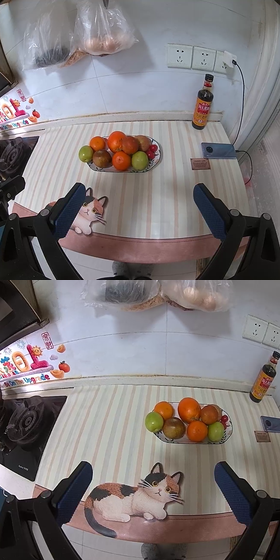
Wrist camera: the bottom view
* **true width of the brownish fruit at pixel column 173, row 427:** 6.4 centimeters
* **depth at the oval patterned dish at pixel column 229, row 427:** 44.8 centimeters
